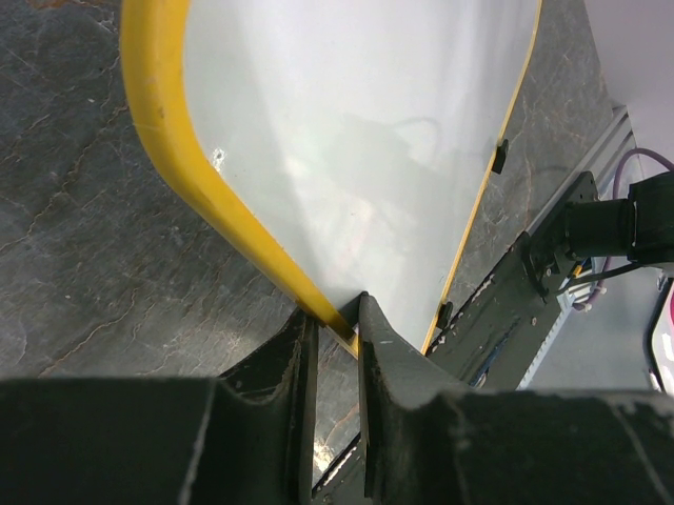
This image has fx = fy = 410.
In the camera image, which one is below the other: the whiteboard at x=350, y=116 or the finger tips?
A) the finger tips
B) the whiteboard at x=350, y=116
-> A
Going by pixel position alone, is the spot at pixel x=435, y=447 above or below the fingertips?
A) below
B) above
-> A
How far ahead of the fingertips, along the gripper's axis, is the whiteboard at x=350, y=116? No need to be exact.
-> 17 mm
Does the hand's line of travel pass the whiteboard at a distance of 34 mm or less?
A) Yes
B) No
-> B
